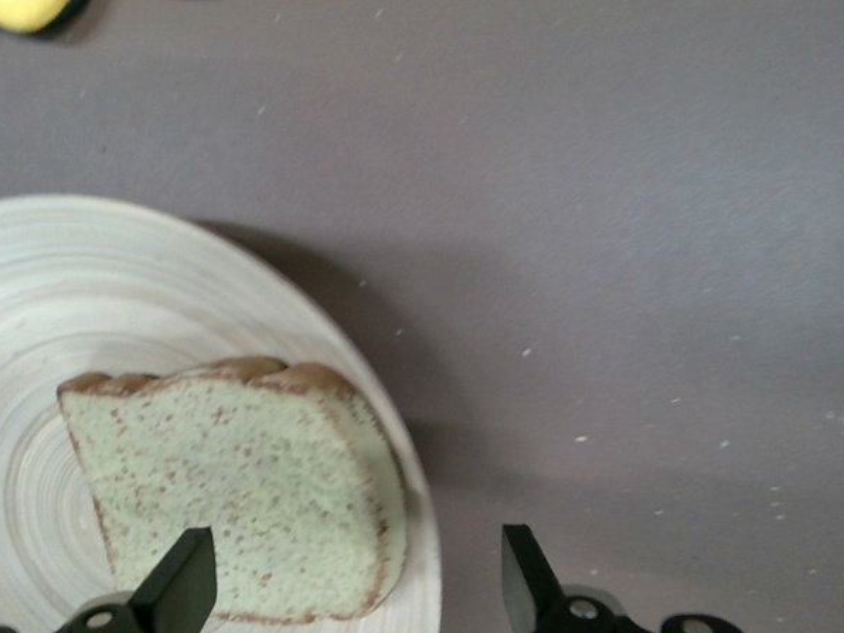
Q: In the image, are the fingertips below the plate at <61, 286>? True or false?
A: True.
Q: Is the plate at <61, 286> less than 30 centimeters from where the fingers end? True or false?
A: true
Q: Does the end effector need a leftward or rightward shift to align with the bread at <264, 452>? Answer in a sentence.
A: To reach the bread at <264, 452>, the hand has to go left.
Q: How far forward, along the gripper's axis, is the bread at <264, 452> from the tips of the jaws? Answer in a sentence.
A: Depth-wise, along the approach, the bread at <264, 452> lies in front of the fingers by 1.7 inches.
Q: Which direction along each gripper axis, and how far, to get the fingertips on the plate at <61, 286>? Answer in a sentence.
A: The TCP reaches the plate at <61, 286> after a tool-frame translation of 5.0 inches to the left, 3.0 inches up and 2.9 inches forward.
